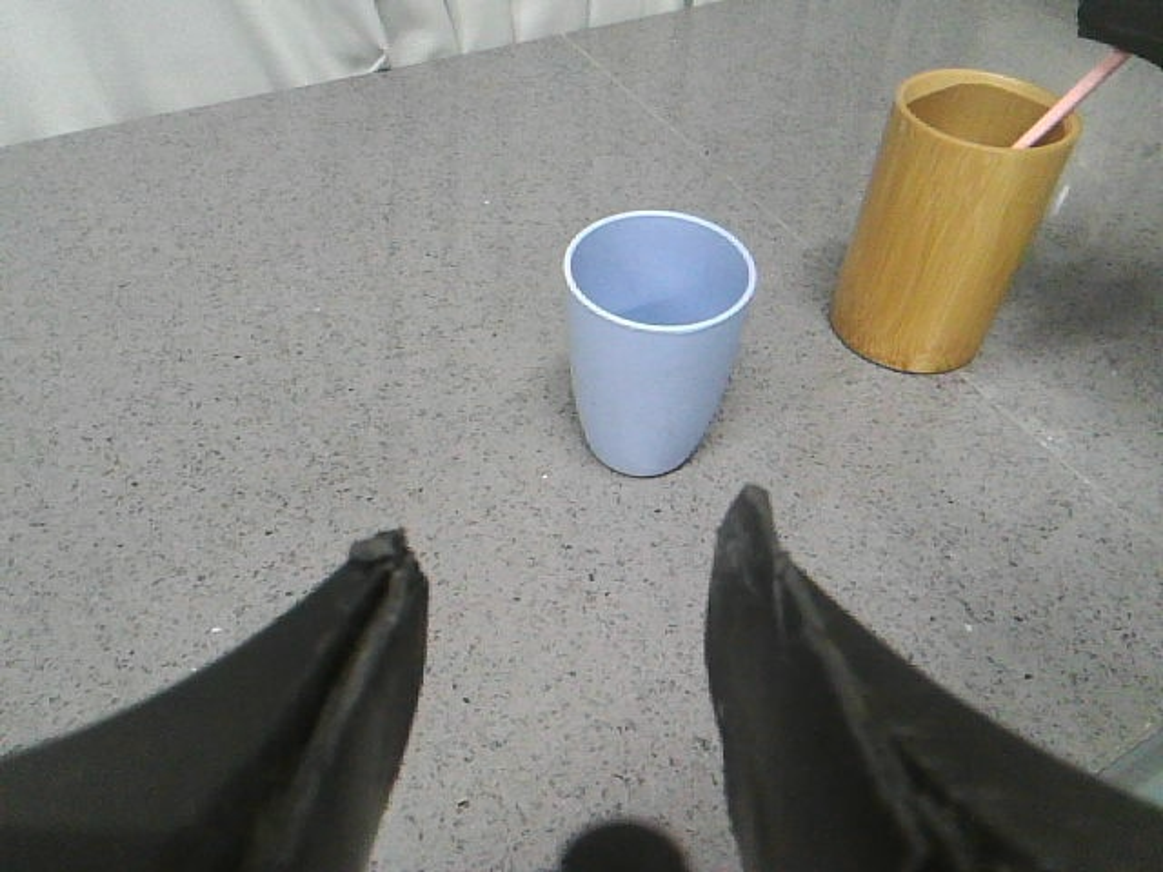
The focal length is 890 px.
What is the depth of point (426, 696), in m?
0.343
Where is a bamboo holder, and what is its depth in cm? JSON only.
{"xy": [954, 200], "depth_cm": 40.4}
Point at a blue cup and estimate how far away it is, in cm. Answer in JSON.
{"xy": [660, 280], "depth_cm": 41.0}
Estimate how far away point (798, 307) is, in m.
0.512
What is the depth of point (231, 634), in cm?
35.9
